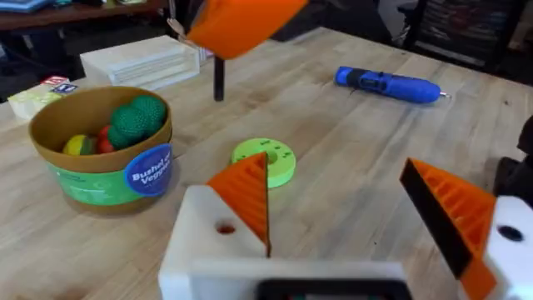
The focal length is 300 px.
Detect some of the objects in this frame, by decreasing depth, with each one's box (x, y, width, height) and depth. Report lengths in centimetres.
black chair: [398, 0, 128, 72], 148.3 cm
blue electric screwdriver: [335, 67, 114, 36], 60.9 cm
white wooden box: [81, 36, 118, 54], 59.3 cm
green round disc: [232, 138, 64, 50], 41.8 cm
brown bowl: [29, 87, 143, 126], 38.3 cm
red toy vegetable: [97, 138, 17, 15], 36.4 cm
yellow toy vegetable: [62, 134, 33, 21], 34.1 cm
green toy broccoli: [107, 95, 60, 55], 32.9 cm

